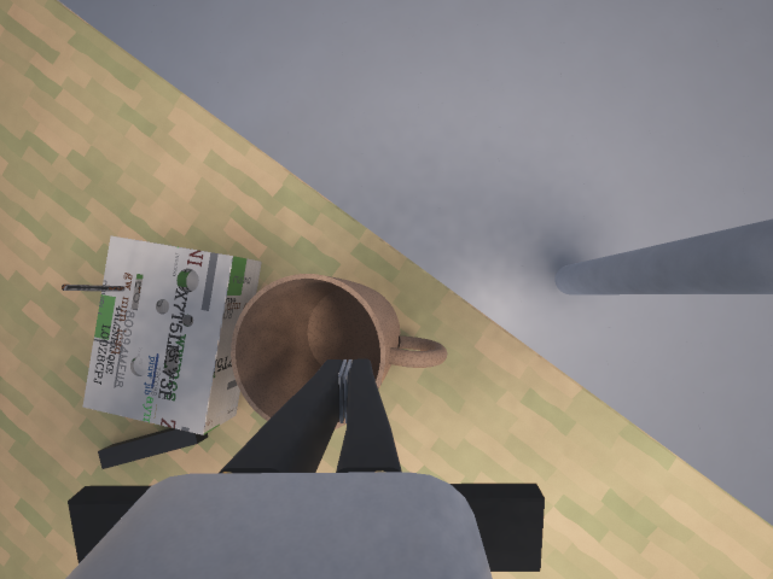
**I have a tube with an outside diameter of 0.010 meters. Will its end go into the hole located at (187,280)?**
Yes.

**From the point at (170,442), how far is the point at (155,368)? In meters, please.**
0.080 meters.

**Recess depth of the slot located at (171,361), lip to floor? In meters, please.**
0.012 meters.

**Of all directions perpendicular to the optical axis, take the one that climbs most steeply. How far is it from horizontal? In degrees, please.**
7°.

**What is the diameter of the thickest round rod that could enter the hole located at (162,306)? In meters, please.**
0.012 meters.

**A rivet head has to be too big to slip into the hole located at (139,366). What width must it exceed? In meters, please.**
0.016 meters.

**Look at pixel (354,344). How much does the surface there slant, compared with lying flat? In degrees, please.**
0°.

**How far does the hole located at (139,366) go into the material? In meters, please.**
0.003 meters.

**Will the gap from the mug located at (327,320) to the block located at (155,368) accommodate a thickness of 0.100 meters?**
No.

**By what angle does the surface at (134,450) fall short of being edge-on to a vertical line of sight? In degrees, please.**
90°.

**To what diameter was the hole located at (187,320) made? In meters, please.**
0.010 meters.

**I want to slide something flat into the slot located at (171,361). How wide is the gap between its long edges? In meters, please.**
0.012 meters.

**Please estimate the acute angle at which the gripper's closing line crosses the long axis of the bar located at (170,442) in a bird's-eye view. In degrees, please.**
16°.

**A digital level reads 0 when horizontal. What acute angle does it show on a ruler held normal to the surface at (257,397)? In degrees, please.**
1°.

